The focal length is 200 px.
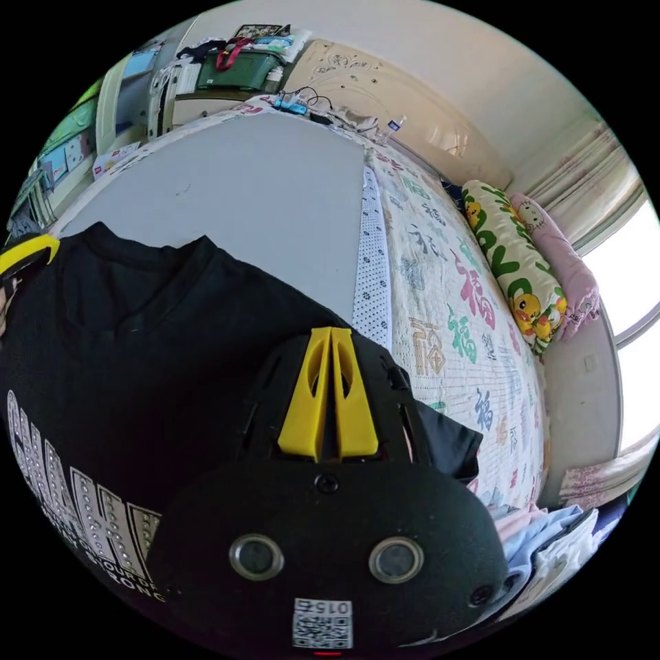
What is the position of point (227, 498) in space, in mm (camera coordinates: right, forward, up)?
(-30, 39, -45)

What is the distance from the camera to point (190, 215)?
8.26 inches

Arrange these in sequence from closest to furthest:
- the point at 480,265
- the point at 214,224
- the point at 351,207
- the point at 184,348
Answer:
the point at 184,348 → the point at 214,224 → the point at 351,207 → the point at 480,265

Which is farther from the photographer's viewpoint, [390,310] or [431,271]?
[431,271]

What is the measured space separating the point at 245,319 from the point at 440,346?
33.2 cm

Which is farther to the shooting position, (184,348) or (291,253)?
(291,253)

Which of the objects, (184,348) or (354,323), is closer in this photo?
(184,348)

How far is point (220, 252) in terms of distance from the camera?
0.198 m

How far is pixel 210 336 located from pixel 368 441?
17.2 cm

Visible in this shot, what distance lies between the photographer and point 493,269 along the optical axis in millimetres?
717

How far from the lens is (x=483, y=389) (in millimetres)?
367

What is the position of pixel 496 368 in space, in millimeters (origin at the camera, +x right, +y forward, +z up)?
(452, 426, -83)

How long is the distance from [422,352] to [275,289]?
25.1 centimetres

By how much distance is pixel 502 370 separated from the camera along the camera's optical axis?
1.458ft

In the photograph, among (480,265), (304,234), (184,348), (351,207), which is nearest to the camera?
(184,348)

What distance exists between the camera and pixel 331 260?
0.284 m

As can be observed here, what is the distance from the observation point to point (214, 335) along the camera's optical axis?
16.9cm

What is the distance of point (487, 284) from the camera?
0.612 meters

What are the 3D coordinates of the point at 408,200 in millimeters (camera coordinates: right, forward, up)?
(265, 560, 487)

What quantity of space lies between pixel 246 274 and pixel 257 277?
0.044 feet

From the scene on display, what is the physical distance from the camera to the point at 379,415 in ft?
0.229

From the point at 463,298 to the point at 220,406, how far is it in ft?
1.856

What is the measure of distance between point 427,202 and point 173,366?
956mm
